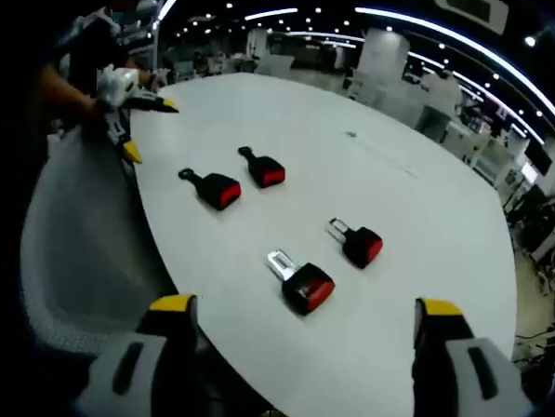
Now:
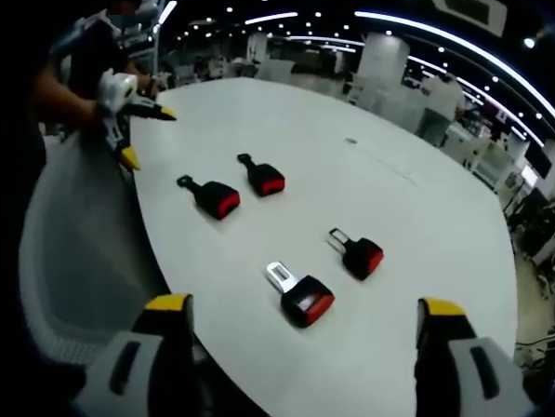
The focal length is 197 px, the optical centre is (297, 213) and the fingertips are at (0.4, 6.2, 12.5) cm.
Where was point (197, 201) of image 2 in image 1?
[198, 193]
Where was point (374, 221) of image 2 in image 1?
[374, 211]
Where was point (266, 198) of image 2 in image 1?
[267, 189]
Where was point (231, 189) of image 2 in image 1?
[233, 180]
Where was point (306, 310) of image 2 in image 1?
[307, 297]
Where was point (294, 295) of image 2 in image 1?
[295, 283]
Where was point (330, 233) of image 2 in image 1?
[330, 222]
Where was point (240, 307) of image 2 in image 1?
[242, 296]
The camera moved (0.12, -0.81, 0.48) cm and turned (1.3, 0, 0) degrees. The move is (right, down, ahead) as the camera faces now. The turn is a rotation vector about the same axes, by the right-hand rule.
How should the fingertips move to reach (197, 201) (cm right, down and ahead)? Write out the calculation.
Match in image 1: (198, 193)
Lens distortion: small
Without the rotation = (198, 193) rotated by (-1.3, 0, 0) degrees = (198, 198)
Disparity in y = 198 - 201 = -3 px, too small to triangulate
Depth: about 29.7 cm
Right of the camera: about -16.6 cm
Down from the camera: about -2.0 cm
Offset = (right, down, depth) - fingertips = (-16.6, -2.0, 29.7) - (0.4, 6.2, 12.5) = (-17.0, -8.2, 17.2) cm
Is that point where the fingertips would close? no
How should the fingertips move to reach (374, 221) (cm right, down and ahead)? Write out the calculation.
Match in image 1: (374, 211)
Lens distortion: small
Without the rotation = (374, 211) rotated by (-1.3, 0, 0) degrees = (374, 215)
Disparity in y = 215 - 221 = -6 px, too small to triangulate
Depth: about 34.0 cm
Right of the camera: about 14.0 cm
Down from the camera: about 1.4 cm
Offset = (right, down, depth) - fingertips = (14.0, 1.4, 34.0) - (0.4, 6.2, 12.5) = (13.6, -4.8, 21.5) cm
Is that point where the fingertips would close? no
